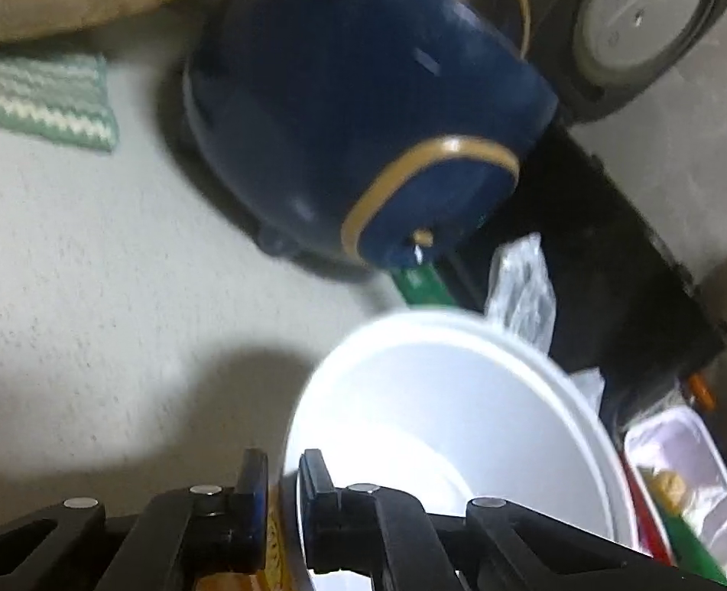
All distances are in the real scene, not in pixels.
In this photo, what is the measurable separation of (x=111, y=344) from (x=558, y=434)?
0.605 ft

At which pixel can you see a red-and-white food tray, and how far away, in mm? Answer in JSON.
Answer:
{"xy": [681, 469], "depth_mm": 472}

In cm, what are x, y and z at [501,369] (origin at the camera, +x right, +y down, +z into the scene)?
(5.3, 2.7, 21.4)

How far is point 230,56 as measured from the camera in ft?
0.934

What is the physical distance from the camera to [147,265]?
10.56 inches

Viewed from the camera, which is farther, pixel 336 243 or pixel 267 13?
pixel 336 243

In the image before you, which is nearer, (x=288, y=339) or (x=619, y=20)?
(x=288, y=339)

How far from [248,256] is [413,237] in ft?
0.315

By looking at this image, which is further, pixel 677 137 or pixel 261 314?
pixel 677 137

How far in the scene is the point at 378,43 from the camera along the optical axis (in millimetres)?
257

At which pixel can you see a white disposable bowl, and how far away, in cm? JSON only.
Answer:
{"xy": [452, 423], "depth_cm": 21.6}

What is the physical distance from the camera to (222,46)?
28.9cm

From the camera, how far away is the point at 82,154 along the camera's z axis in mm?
288

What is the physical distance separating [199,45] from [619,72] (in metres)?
0.473

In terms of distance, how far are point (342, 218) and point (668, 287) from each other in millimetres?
260

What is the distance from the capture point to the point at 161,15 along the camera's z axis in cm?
47.9

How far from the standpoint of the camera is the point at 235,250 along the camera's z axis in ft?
1.073

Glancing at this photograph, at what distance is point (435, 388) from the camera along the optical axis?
0.691 ft

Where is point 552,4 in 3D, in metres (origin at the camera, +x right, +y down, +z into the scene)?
(0.173, -0.253, 0.441)
